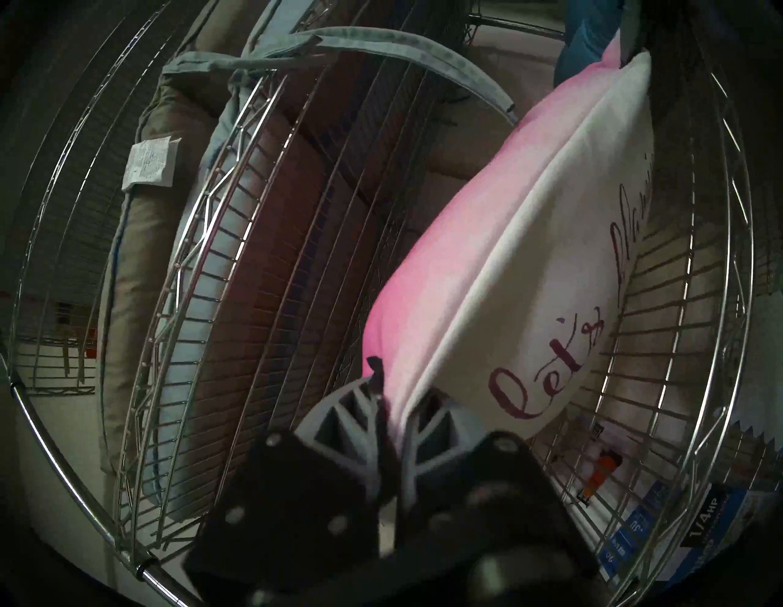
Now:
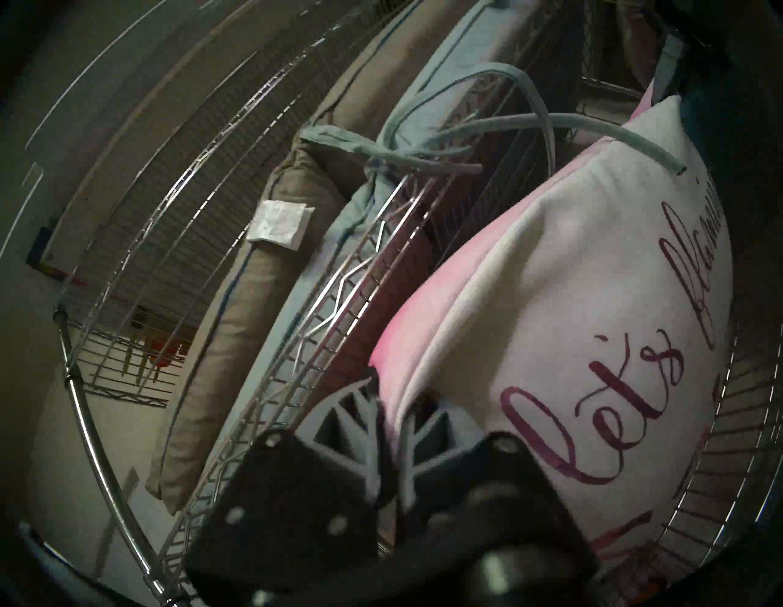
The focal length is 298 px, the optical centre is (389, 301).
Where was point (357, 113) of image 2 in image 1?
[219, 35]
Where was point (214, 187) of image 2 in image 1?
[95, 153]
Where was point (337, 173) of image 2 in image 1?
[207, 99]
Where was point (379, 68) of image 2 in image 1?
out of view
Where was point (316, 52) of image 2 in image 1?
out of view
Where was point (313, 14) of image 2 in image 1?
out of view
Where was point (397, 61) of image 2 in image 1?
out of view
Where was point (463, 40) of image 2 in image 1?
out of view
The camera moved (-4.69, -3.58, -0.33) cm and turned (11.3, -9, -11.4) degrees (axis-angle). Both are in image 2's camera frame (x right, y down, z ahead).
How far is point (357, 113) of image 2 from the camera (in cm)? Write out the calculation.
In image 1: (219, 35)
Lens distortion: too large to triangulate
Estimated depth: about 35.4 cm
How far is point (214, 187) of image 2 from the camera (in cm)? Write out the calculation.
In image 1: (95, 153)
Lens distortion: too large to triangulate
Estimated depth: about 49.7 cm
